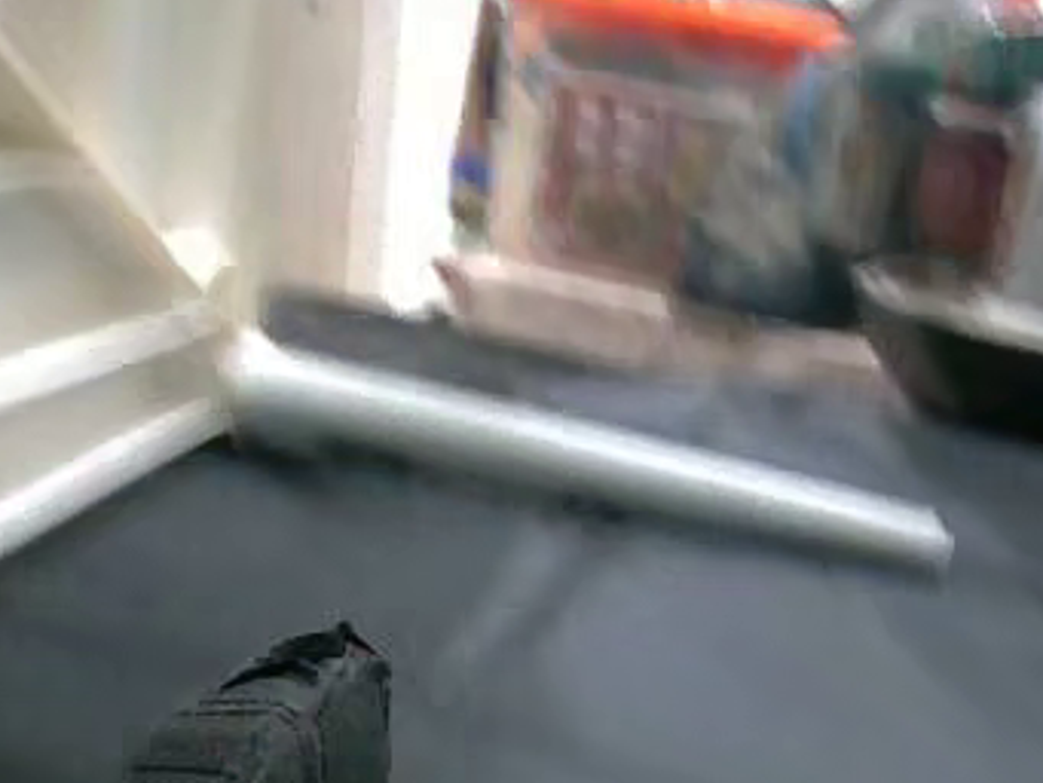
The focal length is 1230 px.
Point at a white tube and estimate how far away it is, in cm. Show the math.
Pixel: (289, 399)
Edges: (228, 378), (945, 562)
Apparent size = √((945 − 228)² + (562 − 378)²) = 740 px
True size ≈ 36.8 cm
Distance = focal length × true size ÷ apparent size = 1230 × 36.8 ÷ 740 = 61.2 cm
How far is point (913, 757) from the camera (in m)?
0.43
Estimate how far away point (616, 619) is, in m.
0.50
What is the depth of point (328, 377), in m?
0.62
